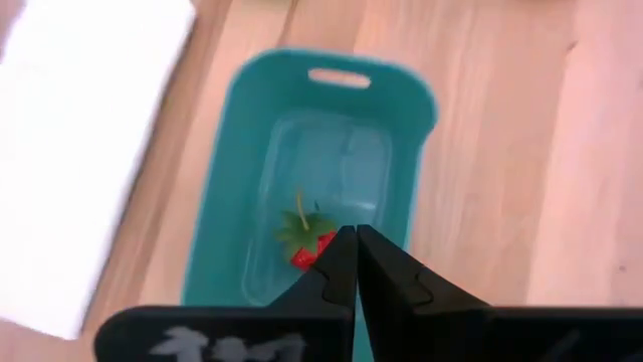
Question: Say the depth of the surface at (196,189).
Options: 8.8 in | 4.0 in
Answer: 8.8 in

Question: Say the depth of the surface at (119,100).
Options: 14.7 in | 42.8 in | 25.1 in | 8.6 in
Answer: 8.6 in

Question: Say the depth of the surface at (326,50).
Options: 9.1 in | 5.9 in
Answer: 9.1 in

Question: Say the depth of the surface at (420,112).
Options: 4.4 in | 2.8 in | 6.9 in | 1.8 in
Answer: 6.9 in

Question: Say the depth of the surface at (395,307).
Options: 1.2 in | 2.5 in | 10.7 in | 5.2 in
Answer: 2.5 in

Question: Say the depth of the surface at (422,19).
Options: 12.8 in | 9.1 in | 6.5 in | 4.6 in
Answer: 9.1 in

